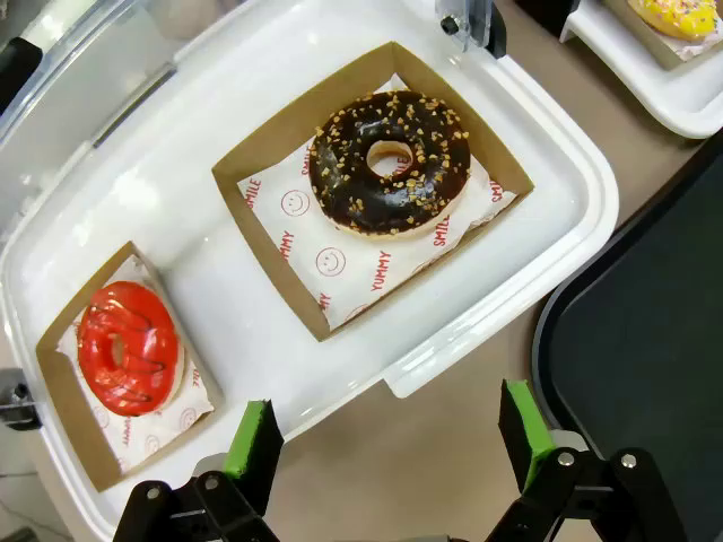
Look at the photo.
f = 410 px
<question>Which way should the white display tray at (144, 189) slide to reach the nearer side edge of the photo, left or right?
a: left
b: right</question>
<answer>a</answer>
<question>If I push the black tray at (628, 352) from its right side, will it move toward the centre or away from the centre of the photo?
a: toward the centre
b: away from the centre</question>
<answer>a</answer>
